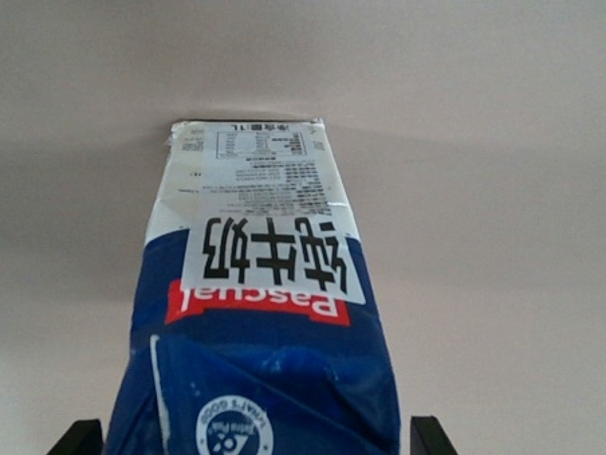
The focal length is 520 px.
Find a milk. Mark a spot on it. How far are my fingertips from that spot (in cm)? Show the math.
Where the fingertips would meet: pixel (257, 426), depth ~ 16.4 cm
Milk: pixel (256, 314), depth ~ 13.1 cm
Forward = object depth - fingertip depth = 13.1 - 16.4 = -3.3 cm
Right of the fingertips ~ 0.2 cm
Down from the fingertips ~ -4.0 cm
Total distance = sqrt(forward**2 + right**2 + down**2) = sqrt((-3.3)**2 + 0.2**2 + (-4.0)**2) = 5.2 cm
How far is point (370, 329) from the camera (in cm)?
12.9
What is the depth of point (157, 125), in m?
0.253
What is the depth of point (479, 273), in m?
0.315
